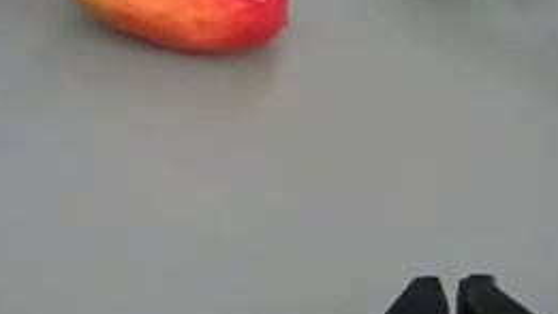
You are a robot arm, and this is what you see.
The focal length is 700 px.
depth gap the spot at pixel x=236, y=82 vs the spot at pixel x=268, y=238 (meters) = 0.068
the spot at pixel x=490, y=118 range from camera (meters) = 0.406
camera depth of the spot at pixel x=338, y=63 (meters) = 0.413
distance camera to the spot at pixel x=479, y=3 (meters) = 0.497
